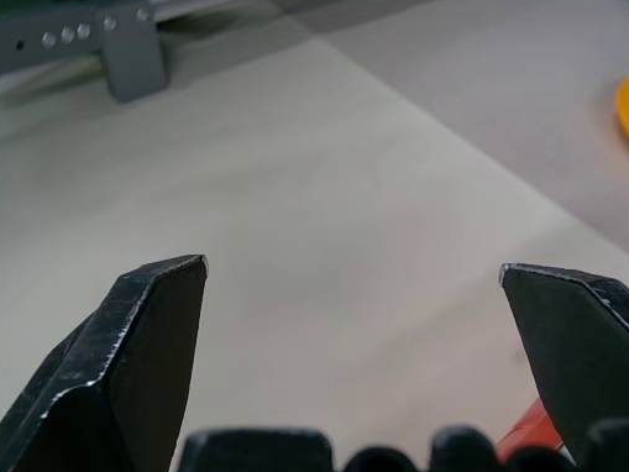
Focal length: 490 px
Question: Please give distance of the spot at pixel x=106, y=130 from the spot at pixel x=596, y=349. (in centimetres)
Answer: 32.3cm

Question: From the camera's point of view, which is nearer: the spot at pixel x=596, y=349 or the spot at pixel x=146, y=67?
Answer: the spot at pixel x=596, y=349

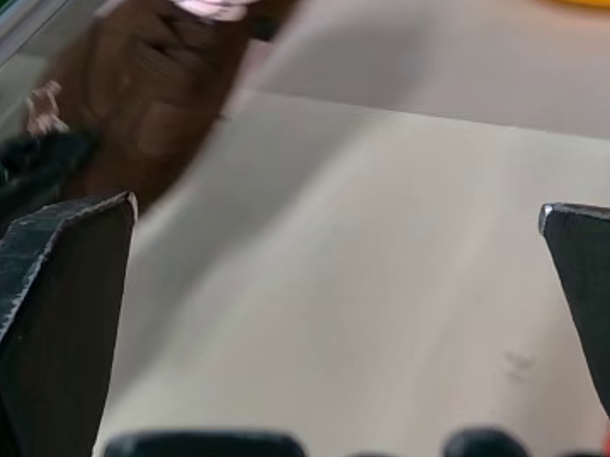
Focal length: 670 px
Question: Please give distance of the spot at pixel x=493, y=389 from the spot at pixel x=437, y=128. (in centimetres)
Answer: 12.7cm

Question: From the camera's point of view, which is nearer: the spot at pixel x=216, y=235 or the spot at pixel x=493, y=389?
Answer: the spot at pixel x=493, y=389

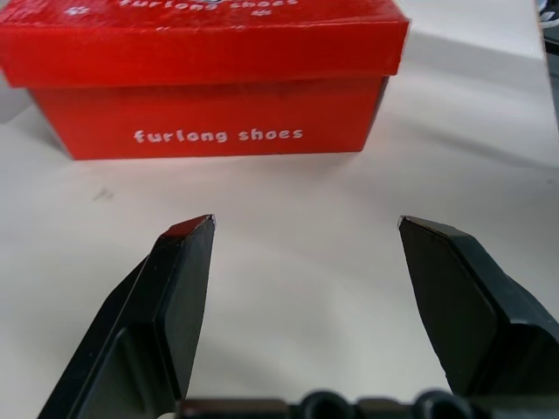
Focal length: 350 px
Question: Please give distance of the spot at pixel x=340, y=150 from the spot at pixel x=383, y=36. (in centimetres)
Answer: 7.7cm

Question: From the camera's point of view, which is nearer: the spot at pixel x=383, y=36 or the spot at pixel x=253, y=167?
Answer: the spot at pixel x=383, y=36

